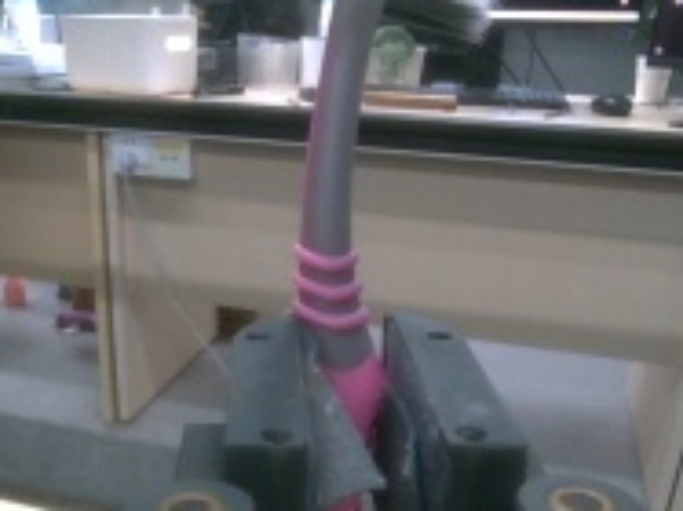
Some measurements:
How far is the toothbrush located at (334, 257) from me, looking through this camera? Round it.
0.1 m

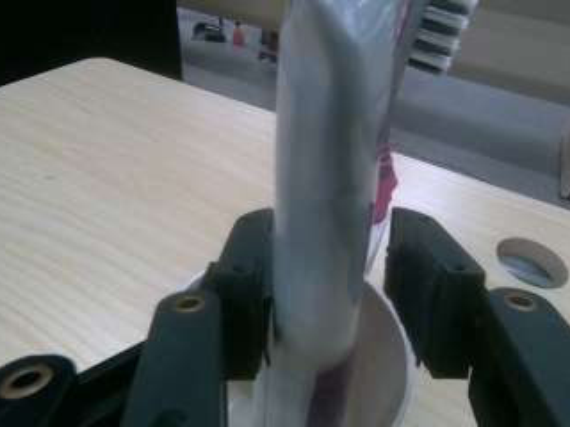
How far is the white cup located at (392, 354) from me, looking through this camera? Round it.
0.1 m

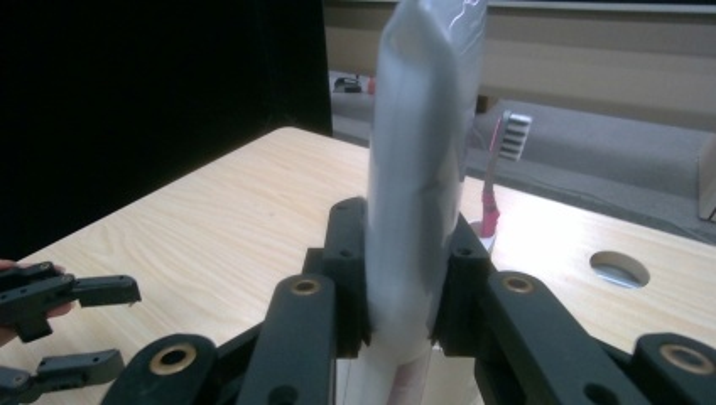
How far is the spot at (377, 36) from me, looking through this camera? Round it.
1.6 m

